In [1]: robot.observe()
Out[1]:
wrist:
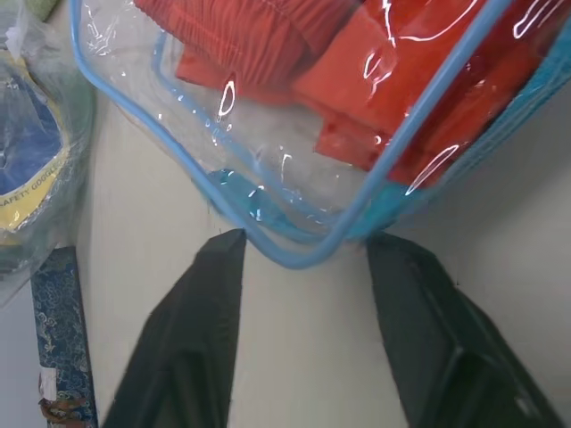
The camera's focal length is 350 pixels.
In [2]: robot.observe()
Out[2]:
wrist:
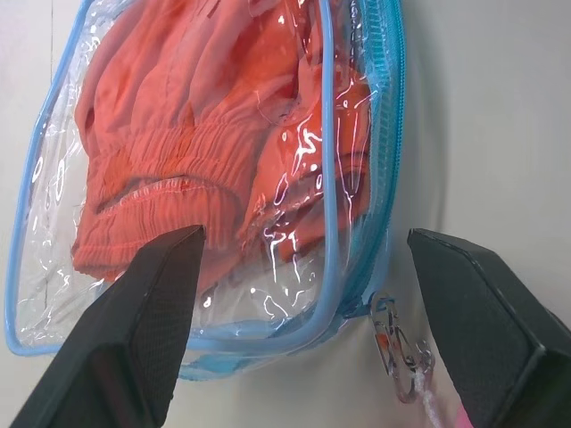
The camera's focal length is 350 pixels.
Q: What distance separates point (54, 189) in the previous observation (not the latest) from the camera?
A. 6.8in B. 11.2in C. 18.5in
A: B
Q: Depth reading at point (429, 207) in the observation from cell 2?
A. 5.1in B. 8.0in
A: A
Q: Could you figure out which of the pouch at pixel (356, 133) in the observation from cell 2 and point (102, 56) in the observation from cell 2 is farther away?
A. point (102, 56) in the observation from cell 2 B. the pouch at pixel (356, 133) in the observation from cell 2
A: A
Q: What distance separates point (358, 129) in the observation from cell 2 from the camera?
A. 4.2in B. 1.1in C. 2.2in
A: A
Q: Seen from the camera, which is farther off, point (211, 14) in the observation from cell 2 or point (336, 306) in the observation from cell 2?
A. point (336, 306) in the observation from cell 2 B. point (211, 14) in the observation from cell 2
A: B
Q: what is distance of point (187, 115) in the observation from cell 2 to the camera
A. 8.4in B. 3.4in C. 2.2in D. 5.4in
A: D
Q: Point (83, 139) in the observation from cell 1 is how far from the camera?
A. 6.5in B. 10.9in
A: B
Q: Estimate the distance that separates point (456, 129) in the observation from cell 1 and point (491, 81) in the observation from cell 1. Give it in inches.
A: 0.5in
